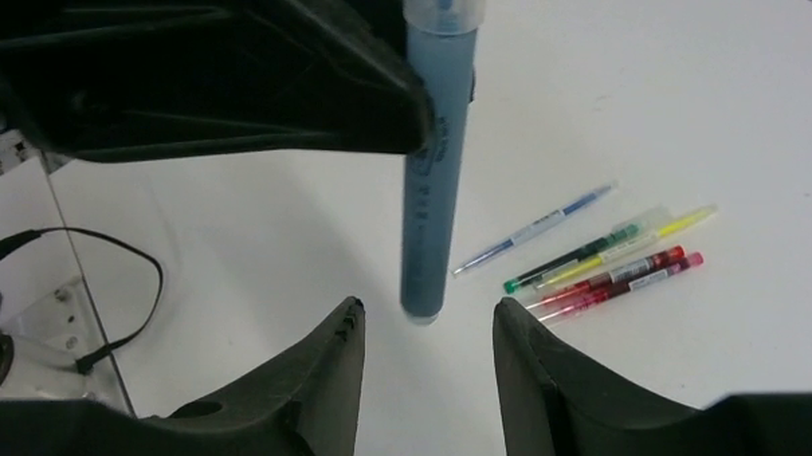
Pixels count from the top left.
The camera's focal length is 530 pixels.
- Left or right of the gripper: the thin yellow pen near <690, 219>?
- right
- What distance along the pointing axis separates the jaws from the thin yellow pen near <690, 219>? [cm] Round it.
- approx. 19 centimeters
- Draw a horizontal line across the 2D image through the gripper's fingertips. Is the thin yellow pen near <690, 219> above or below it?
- above
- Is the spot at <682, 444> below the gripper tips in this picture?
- yes
